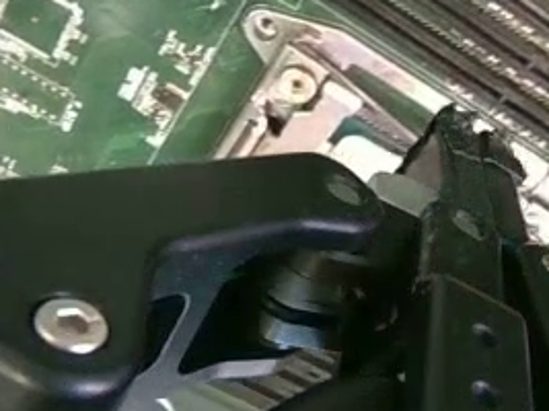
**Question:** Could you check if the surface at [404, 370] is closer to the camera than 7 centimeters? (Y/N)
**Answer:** N

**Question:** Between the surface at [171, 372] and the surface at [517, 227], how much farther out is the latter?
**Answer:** About 2.9 centimeters

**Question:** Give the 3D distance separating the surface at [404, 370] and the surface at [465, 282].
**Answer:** About 2.0 centimeters

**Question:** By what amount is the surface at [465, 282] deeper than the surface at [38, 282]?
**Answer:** About 2.5 centimeters

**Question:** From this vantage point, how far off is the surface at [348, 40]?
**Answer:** About 18.5 centimeters

